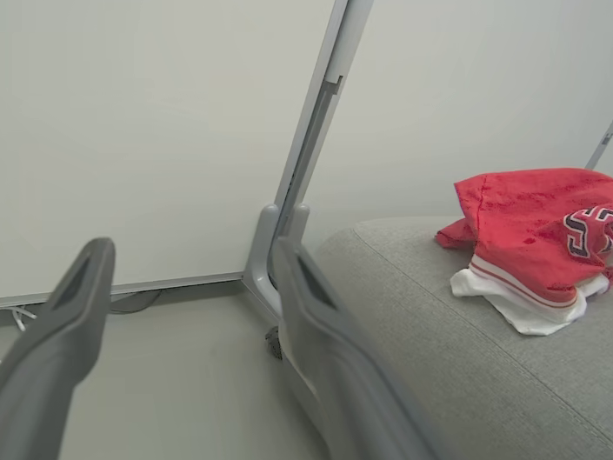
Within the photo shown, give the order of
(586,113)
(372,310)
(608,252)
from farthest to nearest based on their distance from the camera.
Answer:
1. (586,113)
2. (372,310)
3. (608,252)

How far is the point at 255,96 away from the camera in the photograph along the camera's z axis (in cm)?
70.8

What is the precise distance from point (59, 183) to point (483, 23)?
85.4 centimetres

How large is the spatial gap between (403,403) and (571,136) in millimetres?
1434

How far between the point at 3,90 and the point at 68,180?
155 millimetres

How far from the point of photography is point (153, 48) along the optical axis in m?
0.57

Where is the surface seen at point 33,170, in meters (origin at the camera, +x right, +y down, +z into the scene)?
(-0.390, -0.087, 0.543)

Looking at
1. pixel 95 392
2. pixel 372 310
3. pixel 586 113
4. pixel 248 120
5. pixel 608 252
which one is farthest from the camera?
pixel 586 113

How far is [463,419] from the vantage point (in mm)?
446

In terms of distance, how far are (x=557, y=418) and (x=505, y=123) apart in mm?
861

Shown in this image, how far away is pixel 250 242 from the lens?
2.886 ft

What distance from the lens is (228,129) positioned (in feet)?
2.32

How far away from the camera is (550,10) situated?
988mm

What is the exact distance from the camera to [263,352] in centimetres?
83.1

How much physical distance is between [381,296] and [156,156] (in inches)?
15.65

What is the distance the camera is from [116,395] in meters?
0.63

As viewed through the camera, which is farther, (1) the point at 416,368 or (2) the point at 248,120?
(2) the point at 248,120

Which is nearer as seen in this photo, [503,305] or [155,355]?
[503,305]

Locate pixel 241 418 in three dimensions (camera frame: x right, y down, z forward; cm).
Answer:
(-10.4, 30.3, 68.0)

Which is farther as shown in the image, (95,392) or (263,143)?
(263,143)

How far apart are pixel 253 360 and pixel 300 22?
1.965ft

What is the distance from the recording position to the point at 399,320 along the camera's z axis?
1.696 ft

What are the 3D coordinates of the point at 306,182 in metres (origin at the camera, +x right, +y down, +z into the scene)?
(-0.002, -0.098, 0.883)
